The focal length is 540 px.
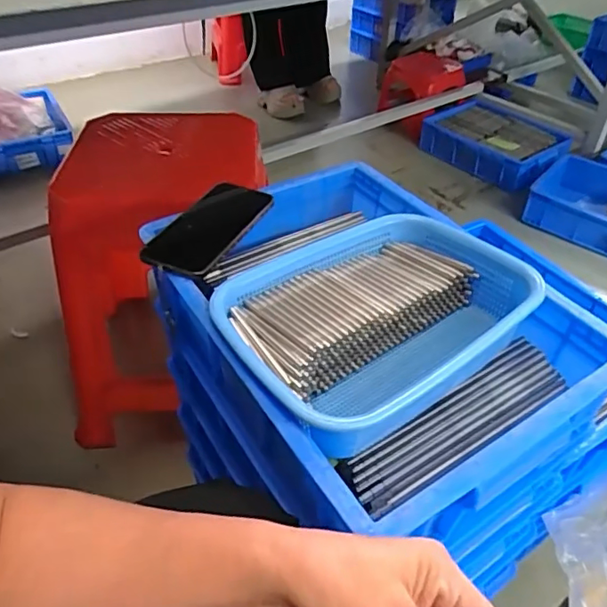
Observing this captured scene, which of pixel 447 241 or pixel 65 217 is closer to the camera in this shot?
pixel 447 241

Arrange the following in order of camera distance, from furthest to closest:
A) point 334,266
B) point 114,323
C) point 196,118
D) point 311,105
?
point 311,105, point 114,323, point 196,118, point 334,266

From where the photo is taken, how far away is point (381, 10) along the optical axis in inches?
89.52

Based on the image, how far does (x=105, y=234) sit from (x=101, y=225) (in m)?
0.013

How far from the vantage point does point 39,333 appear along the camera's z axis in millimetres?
1160

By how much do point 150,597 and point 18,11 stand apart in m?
0.446

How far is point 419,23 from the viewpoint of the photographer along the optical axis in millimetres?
2278

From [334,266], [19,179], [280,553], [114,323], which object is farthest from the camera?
[19,179]

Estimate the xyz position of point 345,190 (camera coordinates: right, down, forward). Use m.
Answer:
(0.055, -0.147, 0.691)

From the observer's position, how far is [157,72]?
6.715ft

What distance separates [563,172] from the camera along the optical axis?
160.0cm

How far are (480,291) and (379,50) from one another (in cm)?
223.2

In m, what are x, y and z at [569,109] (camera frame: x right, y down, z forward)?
(1.105, -0.810, 2.201)

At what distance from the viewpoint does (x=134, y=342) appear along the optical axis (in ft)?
4.158

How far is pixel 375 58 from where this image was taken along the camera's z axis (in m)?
2.543

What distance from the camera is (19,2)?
16.77 inches

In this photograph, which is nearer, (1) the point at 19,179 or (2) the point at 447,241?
(2) the point at 447,241

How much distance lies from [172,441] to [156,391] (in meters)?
0.142

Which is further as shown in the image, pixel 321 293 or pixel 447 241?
pixel 447 241

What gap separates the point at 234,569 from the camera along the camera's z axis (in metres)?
0.302

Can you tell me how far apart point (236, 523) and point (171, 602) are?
5.1cm

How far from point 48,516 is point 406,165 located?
170.3 cm

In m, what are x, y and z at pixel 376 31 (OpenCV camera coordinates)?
(0.332, -1.229, 2.377)
